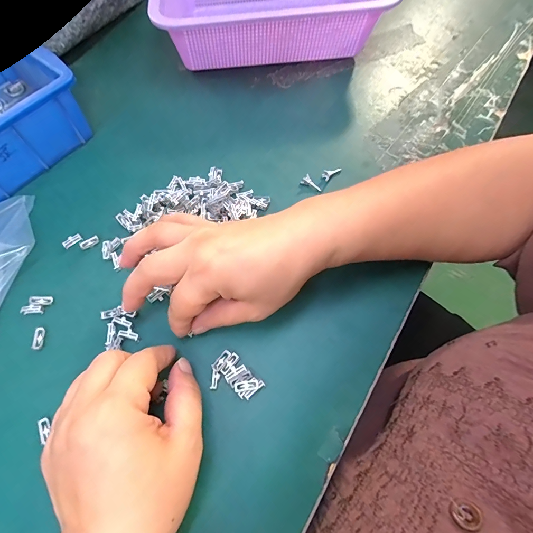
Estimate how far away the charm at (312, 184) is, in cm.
30.7
